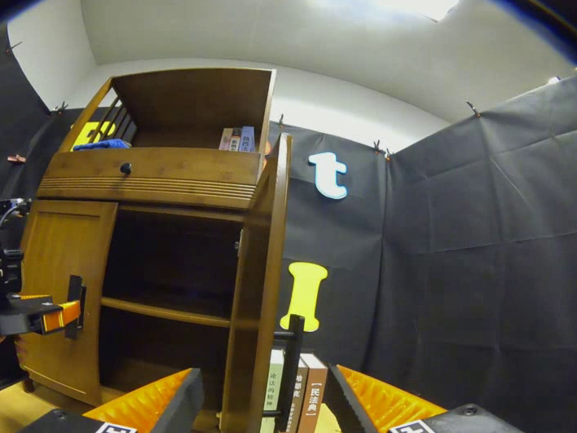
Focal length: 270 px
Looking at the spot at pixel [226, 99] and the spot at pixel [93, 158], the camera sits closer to the spot at pixel [93, 158].
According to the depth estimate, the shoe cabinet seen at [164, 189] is 0.485 m from the camera.
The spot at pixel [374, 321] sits 0.991 m from the camera.
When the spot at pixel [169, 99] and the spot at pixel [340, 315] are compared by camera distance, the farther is the spot at pixel [340, 315].
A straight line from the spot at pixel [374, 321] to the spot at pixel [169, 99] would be 1.295 m long.
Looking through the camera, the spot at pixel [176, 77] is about 0.711 m away.
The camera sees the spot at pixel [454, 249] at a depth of 0.762 m.
